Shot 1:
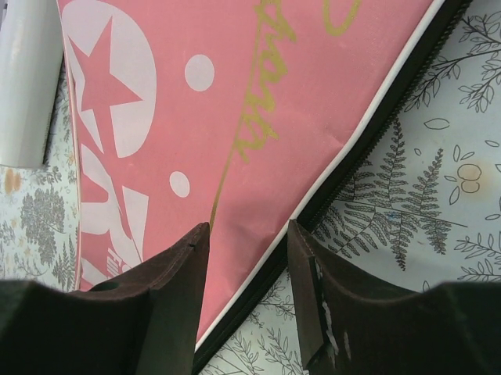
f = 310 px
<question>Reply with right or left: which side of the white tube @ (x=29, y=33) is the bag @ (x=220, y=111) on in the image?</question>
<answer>Right</answer>
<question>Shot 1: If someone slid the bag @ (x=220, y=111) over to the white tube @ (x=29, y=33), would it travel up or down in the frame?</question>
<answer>Up</answer>
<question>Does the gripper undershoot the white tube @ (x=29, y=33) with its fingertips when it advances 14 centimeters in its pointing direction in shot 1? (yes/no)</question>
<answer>Yes</answer>
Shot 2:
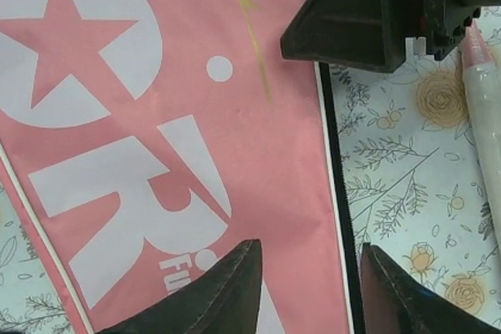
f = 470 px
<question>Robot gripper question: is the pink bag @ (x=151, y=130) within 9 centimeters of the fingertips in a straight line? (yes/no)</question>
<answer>No</answer>
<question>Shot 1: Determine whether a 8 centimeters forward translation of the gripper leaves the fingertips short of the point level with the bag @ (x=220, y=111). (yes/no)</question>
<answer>No</answer>
